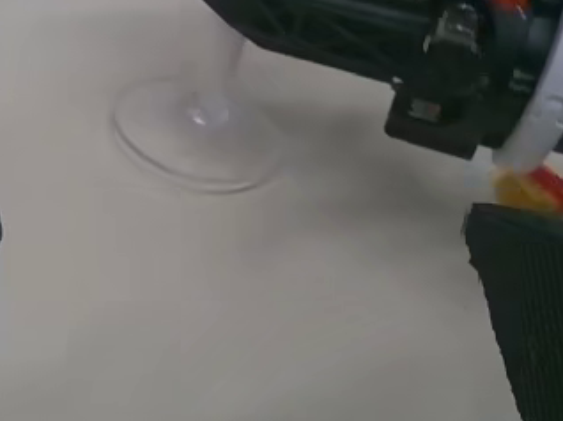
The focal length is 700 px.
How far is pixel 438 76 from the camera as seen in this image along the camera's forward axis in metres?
0.211

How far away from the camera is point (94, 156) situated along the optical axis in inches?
9.76

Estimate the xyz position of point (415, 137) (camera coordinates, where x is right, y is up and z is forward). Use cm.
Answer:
(4.1, 2.4, 22.9)

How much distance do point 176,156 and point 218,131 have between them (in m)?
0.026

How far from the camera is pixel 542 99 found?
0.670 ft

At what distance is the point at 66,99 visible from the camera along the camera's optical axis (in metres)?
0.263

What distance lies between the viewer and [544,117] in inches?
8.15

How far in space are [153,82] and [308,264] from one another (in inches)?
4.06

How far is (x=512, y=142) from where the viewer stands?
217mm

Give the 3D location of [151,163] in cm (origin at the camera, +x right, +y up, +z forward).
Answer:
(-4.8, 1.7, 25.6)

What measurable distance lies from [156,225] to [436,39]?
0.351 feet

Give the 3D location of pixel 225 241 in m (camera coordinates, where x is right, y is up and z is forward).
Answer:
(-0.020, -0.011, 0.243)

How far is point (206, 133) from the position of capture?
10.94 inches

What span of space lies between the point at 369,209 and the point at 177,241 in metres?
0.083

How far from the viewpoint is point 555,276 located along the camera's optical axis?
0.088m

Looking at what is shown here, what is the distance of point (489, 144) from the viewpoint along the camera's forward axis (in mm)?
224
